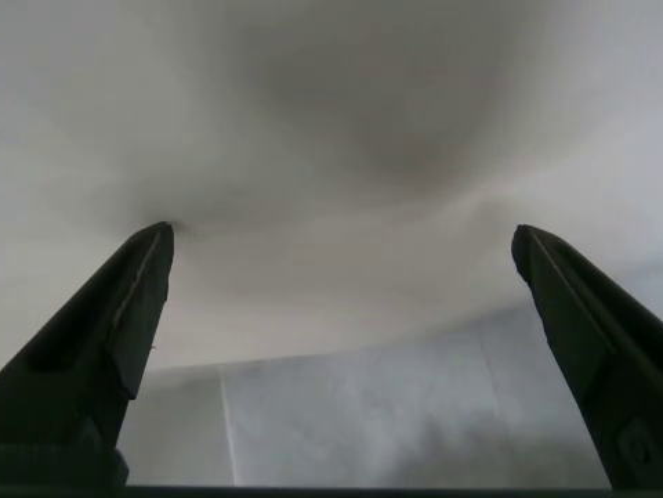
Q: I'd like the distance from the camera to the surface at (394, 443).
A: 75.2 cm.
Q: Depth of the surface at (463, 455) from the viewer?
A: 68.8 cm.
Q: Find the distance between the surface at (521, 347) and the camera.
A: 63.9 cm.
Q: How far into the scene is the surface at (307, 406), counting from the camera?
A: 84.6 cm.
Q: Which has the larger depth value, the surface at (370, 389) or the surface at (550, 397)?
A: The surface at (370, 389).
